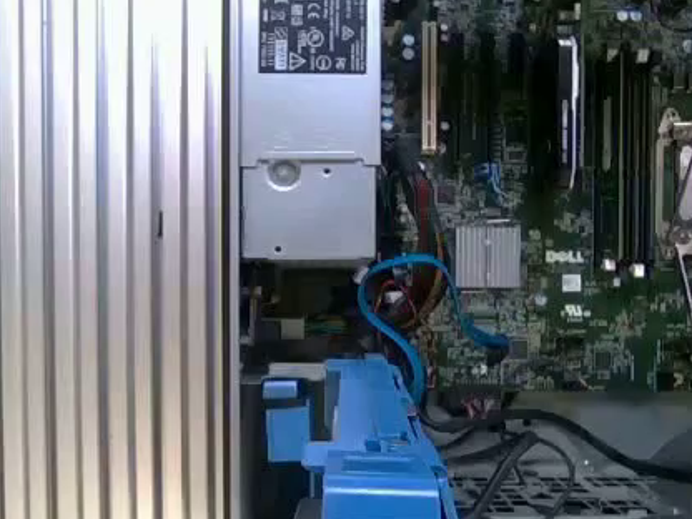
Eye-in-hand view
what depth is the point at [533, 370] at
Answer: approximately 45.9 centimeters
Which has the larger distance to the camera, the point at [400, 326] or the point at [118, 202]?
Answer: the point at [118, 202]
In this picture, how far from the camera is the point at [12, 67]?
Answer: approximately 47.0 centimeters
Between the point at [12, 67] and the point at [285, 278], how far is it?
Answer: approximately 24.9 centimeters
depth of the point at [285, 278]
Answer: approximately 44.8 centimeters
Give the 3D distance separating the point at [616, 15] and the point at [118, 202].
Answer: approximately 36.4 centimeters
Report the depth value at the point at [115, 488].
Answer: approximately 45.3 centimeters
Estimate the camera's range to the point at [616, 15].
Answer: approximately 46.6 centimeters
